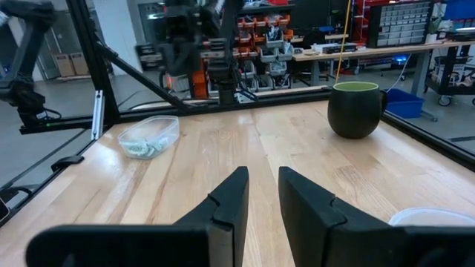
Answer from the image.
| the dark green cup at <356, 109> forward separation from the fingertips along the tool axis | 353 mm |
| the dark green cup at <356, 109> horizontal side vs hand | right |
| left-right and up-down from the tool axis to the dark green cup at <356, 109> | right 215 mm, then down 60 mm |
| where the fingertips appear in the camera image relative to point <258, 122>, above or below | below |
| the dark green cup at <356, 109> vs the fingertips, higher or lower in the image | higher |
